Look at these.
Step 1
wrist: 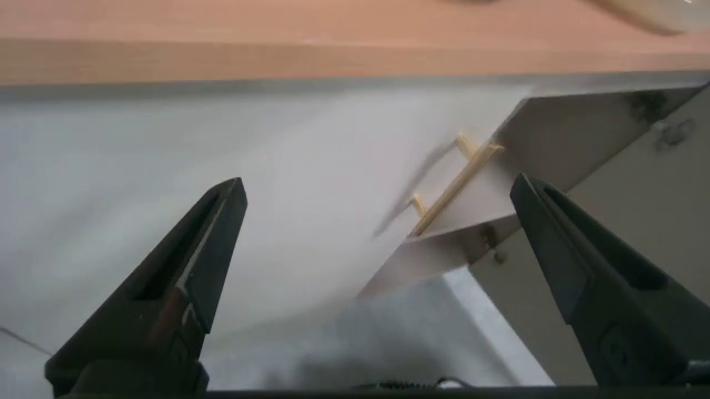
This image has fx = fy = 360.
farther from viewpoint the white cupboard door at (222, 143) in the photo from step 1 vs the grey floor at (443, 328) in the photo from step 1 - The grey floor
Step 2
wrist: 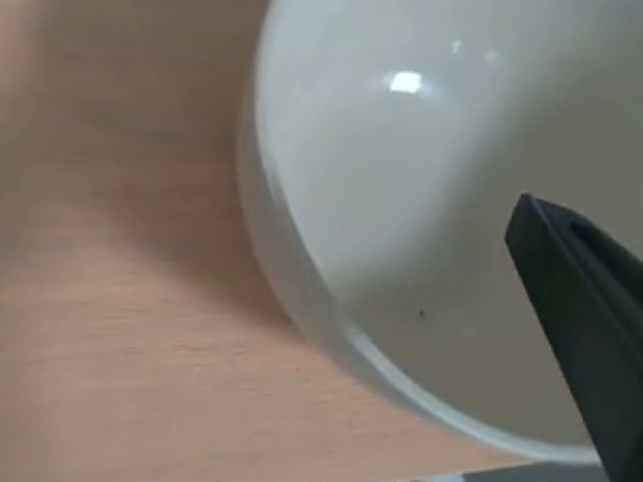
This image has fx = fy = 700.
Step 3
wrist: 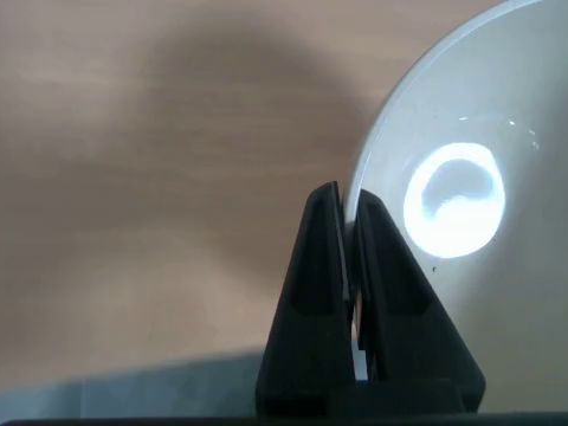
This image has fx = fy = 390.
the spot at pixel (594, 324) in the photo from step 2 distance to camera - 10.7 centimetres
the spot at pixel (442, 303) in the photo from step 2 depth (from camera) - 21.5 centimetres
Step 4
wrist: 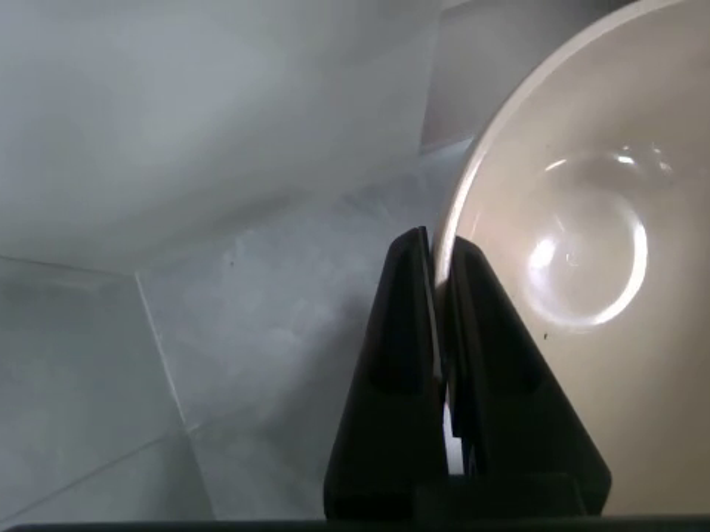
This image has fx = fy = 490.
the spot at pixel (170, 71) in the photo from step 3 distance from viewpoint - 21.3 centimetres
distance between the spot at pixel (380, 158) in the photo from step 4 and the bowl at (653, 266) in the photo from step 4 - 39.7 centimetres
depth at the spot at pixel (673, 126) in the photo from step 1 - 50.4 centimetres
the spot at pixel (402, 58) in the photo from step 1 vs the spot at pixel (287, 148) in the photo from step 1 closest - The spot at pixel (402, 58) in the photo from step 1
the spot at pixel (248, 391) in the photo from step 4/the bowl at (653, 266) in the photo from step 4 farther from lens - The spot at pixel (248, 391) in the photo from step 4
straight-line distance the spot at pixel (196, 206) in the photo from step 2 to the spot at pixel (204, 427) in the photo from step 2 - 5.9 centimetres
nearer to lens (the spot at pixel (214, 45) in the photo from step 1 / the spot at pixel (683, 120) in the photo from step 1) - The spot at pixel (214, 45) in the photo from step 1
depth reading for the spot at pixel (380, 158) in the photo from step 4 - 53.2 centimetres
